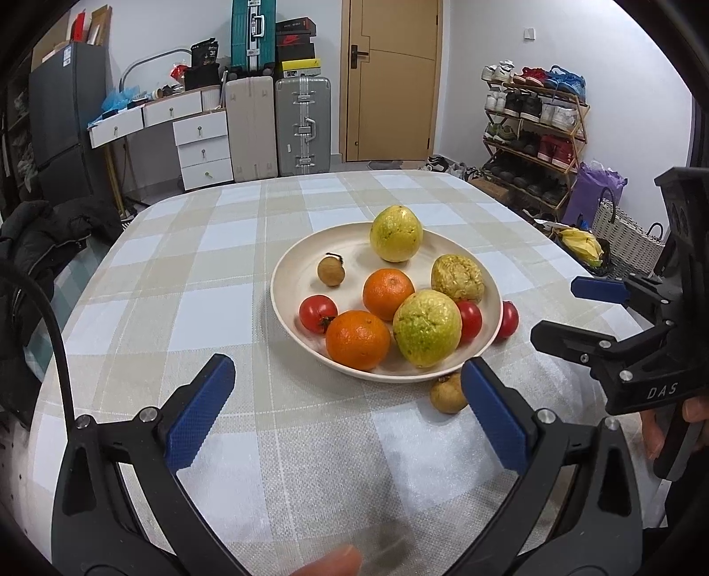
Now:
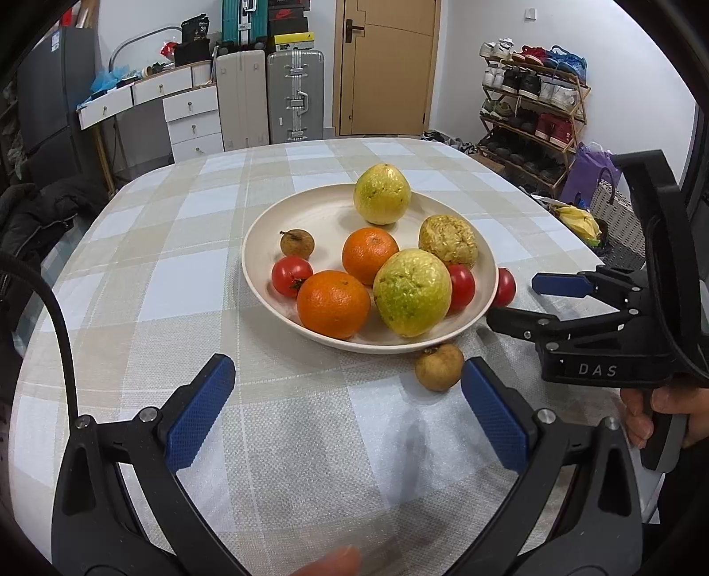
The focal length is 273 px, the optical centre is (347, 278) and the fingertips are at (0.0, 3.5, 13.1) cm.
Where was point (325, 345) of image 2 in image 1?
[351, 376]
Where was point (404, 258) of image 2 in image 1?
[421, 299]
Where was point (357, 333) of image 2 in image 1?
[379, 365]
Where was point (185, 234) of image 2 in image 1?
[208, 266]
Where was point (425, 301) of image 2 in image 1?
[439, 337]
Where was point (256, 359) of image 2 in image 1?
[287, 389]
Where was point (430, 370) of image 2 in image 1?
[443, 396]
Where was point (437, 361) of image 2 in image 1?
[449, 388]
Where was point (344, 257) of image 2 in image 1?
[365, 296]
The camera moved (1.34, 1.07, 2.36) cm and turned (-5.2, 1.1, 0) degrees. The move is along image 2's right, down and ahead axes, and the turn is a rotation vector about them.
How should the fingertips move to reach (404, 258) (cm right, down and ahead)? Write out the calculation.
Same point in image 1: (421, 299)
Lens distortion: small
Corrected for the turn = (421, 299) rotated by (5.2, -1.1, 0) degrees = (415, 274)
Disparity in y = 274 − 258 = 16 px
Pixels from centre = 274 − 278 = -4 px
Depth = (focal length × move down − pixels from centre × move ahead) / disparity = (273 × 1.07 − (-4) × 2.36) / 16 = (292.11 − (-9.44)) / 16 = 301.55 / 16 = 18.8 cm
Right of the camera = (x − centre x) × depth / focal length = (404 − 347) × 18.8 / 273 = 3.9 cm
Down from the camera = (y − centre y) × depth / focal length = (258 − 278) × 18.8 / 273 = -1.4 cm
From the fingertips = (right, down, depth) − fingertips = (3.9, -1.4, 18.8) − (0.0, 3.5, 13.1) = (3.9, -4.9, 5.7) cm
Between the fingers? no
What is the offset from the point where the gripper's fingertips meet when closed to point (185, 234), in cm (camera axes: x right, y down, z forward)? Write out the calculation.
Same point in image 1: (208, 266)
Lens distortion: too large to triangulate
Depth ≈ 27.0 cm
Right of the camera ≈ -18.7 cm
Down from the camera ≈ -5.0 cm
From the fingertips = (right, down, depth) − fingertips = (-18.7, -5.0, 27.0) − (0.0, 3.5, 13.1) = (-18.7, -8.5, 13.9) cm
Between the fingers? no
